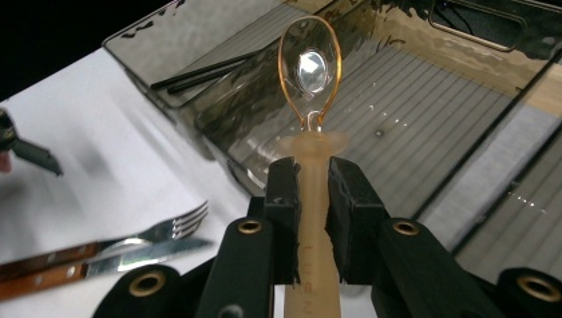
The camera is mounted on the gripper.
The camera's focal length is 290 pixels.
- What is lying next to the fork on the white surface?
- A knife
- Give the 3D distance separating the amber spoon near x=309, y=99 and pixel x=210, y=214. (Unit: inches)
- 6.9 inches
- Looking at this photo, what's the depth of pixel x=486, y=95, in inches?
- 10.8 inches
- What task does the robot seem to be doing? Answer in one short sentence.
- It seems to be sorting cutlery into a divided tray.
- Depth comparison between pixel x=531, y=190 and the amber spoon near x=309, y=99: which is farther?
- pixel x=531, y=190
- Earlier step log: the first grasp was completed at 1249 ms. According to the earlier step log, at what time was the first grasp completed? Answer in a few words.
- At 1249 ms
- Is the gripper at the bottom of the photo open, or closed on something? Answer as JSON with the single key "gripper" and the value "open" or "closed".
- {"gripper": "closed"}
- From this vantage point, how far off is pixel x=270, y=80, in inches?
- 10.5 inches
